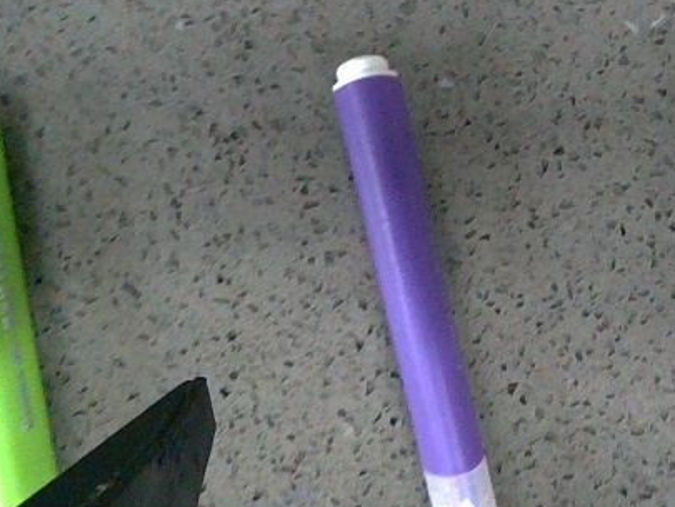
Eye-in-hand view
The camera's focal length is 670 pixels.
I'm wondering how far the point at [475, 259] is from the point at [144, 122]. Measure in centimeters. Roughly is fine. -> 9 centimeters
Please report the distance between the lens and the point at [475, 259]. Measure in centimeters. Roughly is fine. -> 16 centimeters
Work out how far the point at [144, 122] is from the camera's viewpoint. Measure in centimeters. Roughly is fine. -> 16 centimeters
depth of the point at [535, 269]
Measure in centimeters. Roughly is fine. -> 16 centimeters
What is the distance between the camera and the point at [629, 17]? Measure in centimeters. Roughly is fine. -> 16 centimeters
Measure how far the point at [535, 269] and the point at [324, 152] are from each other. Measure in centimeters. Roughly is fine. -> 6 centimeters
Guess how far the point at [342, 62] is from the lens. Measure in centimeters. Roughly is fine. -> 16 centimeters
